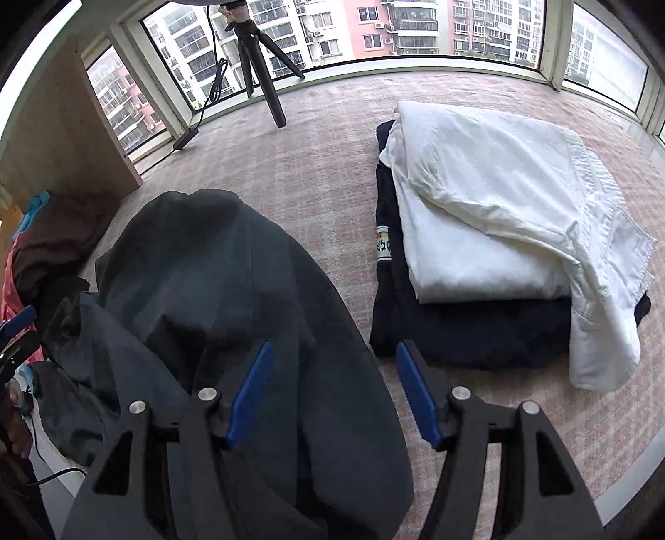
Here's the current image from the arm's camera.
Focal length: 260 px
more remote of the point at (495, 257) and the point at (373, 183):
point at (373, 183)
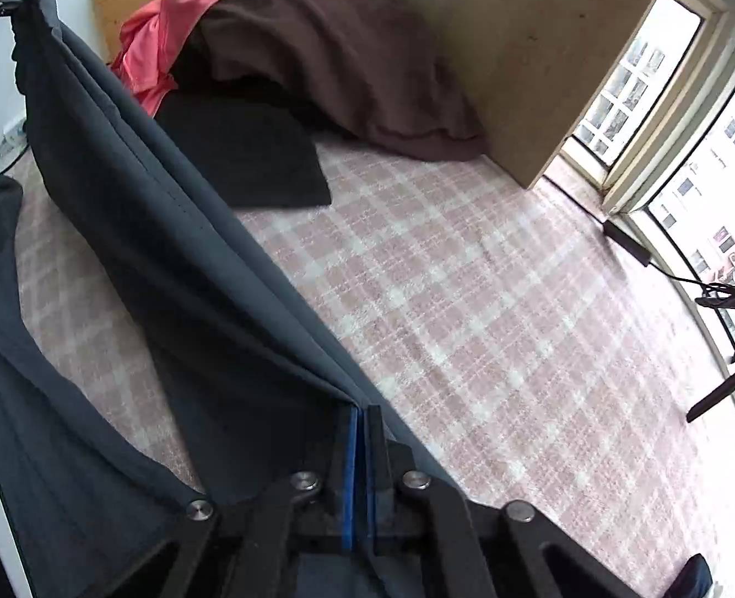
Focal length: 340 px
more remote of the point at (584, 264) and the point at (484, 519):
point at (584, 264)
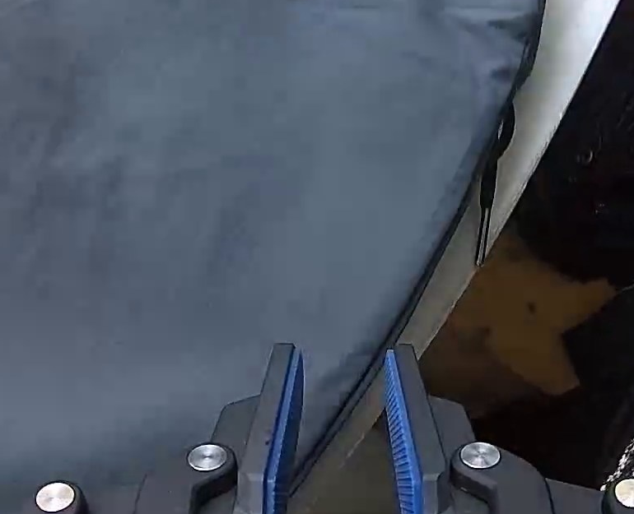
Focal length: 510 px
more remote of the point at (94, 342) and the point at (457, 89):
point at (457, 89)
